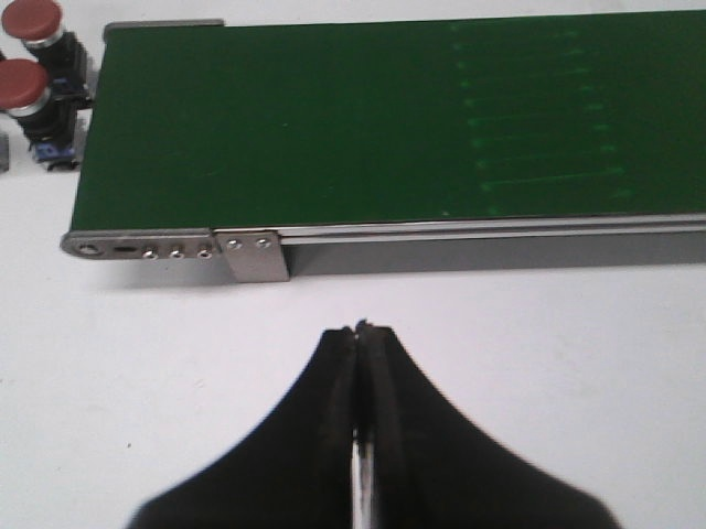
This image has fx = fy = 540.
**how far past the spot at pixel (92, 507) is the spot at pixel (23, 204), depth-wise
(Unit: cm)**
roughly 8.2 cm

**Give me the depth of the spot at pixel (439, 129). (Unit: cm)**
roughly 32.3 cm

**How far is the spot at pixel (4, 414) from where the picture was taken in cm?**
roughly 31.5 cm

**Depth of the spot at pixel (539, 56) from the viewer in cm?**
roughly 34.9 cm

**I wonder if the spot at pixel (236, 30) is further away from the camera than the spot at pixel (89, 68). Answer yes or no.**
no

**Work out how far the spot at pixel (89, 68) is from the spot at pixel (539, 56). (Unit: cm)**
roughly 32.2 cm

